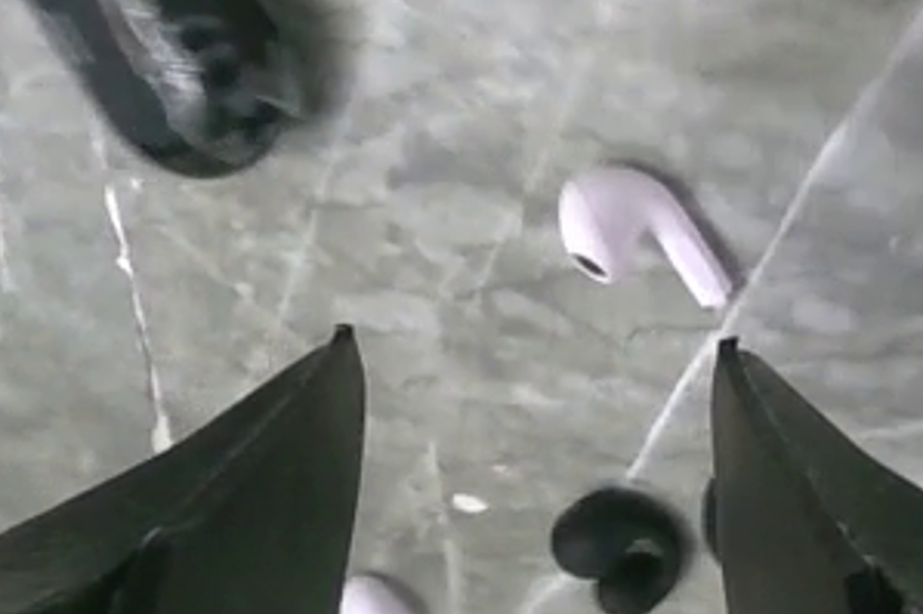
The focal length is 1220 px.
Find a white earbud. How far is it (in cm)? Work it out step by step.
Pixel: (609, 202)
Endpoints: (560, 211), (713, 248)
Size in the image = √((713 − 560)² + (248 − 211)²) = 157 px
Actual size ≈ 2.7 cm
Depth = focal length × actual size / size in the image = 1220 × 2.7 / 157 = 21.0 cm
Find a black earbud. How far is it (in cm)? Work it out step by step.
Pixel: (618, 538)
Endpoints: (580, 501), (667, 593)
Size in the image = √((667 − 580)² + (593 − 501)²) = 127 px
Actual size ≈ 2.6 cm
Depth = focal length × actual size / size in the image = 1220 × 2.6 / 127 = 25.0 cm
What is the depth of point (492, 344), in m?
0.23
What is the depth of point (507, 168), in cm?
20.8
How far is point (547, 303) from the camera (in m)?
0.22
